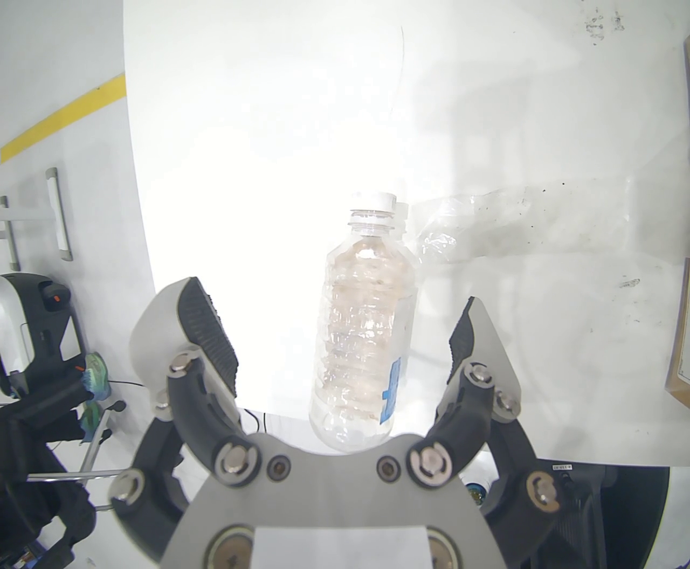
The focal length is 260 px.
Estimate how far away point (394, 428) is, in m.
0.231
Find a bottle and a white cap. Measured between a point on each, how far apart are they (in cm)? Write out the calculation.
Bottle: at (367, 303), depth ≈ 20.1 cm
White cap: at (363, 200), depth ≈ 18.5 cm
Offset in the image plane ≈ 7.5 cm
Depth offset = 20.1 - 18.5 = 1.6 cm
Straight-line distance = √(offset in the image plane² + depth offset²) = √(7.5² + 1.6²) = 7.7 cm
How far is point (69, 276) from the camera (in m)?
1.330
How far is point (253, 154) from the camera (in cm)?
22.1
